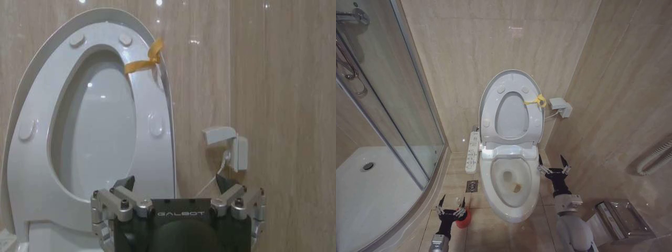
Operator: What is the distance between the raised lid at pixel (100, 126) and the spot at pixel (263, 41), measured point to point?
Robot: ~524 mm.
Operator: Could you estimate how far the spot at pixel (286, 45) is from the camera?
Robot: ~426 mm.
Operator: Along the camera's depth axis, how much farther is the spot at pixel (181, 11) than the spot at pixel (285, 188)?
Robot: ~335 mm.
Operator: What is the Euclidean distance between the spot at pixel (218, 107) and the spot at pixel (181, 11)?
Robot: ~350 mm.
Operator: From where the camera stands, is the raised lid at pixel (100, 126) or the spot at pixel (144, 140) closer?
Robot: The spot at pixel (144, 140).
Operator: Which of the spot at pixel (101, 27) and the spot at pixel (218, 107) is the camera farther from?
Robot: The spot at pixel (218, 107).
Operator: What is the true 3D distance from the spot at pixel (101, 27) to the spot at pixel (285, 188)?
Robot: ~575 mm.
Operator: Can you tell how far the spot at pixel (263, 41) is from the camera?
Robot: ~528 mm.
